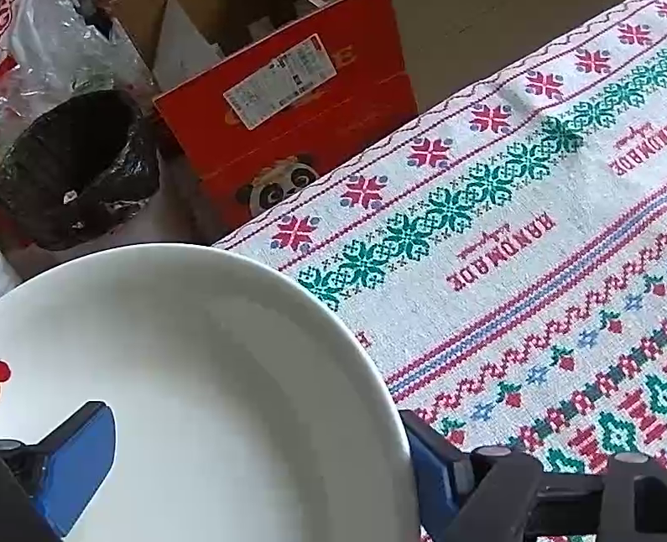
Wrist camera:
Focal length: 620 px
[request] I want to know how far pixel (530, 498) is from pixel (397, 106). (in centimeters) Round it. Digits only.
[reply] 79
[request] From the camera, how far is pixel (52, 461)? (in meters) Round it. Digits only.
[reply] 0.10
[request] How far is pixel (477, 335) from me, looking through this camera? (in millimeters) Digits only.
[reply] 181
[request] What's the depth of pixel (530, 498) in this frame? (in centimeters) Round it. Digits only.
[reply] 8
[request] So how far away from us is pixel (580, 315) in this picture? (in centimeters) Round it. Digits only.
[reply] 18
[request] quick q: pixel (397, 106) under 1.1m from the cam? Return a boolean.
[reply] True
